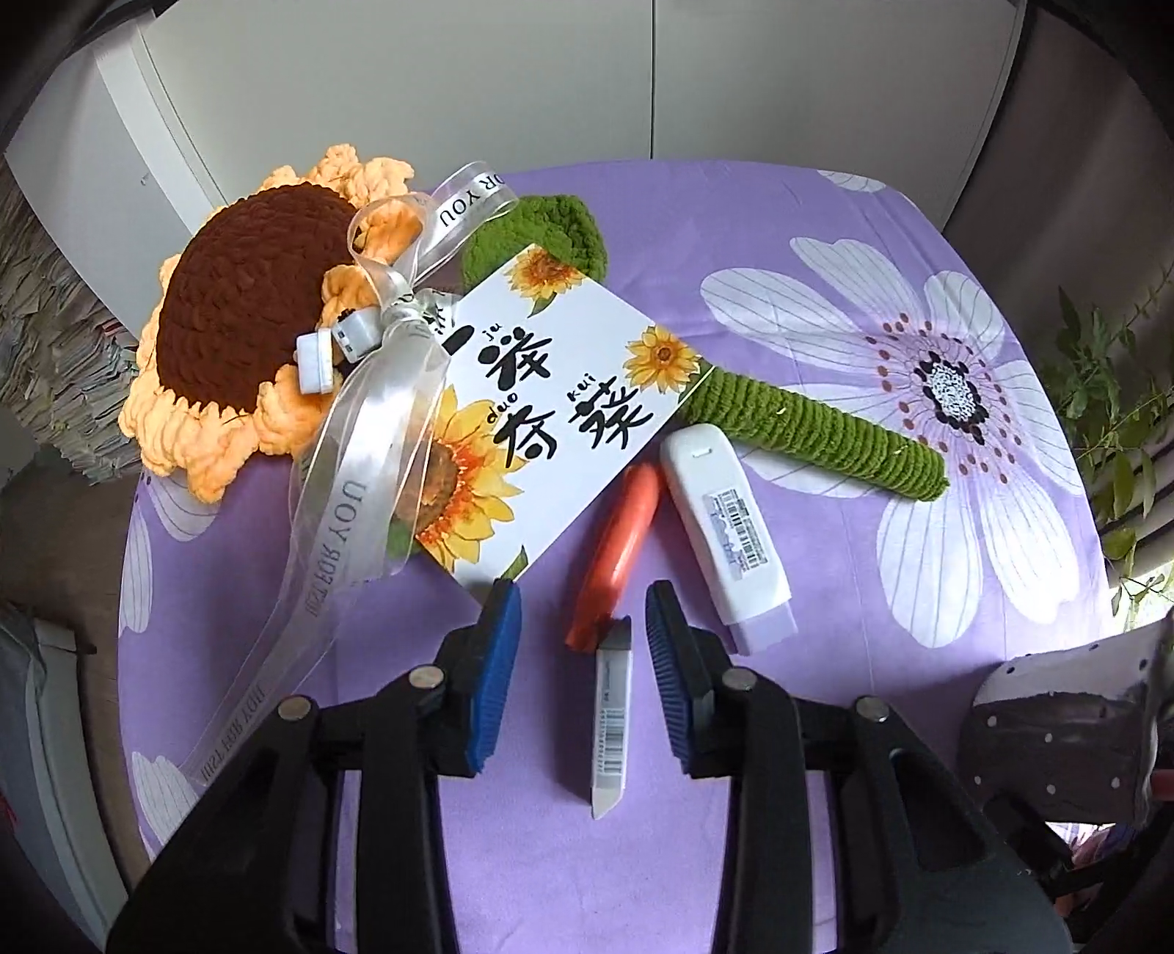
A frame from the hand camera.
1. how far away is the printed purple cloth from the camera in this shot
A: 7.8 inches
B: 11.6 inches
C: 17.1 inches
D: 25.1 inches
A
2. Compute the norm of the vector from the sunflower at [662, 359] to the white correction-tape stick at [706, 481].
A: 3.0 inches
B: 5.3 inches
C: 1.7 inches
C
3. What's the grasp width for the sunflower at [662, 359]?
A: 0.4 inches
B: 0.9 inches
B
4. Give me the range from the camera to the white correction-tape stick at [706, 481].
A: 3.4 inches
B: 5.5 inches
B
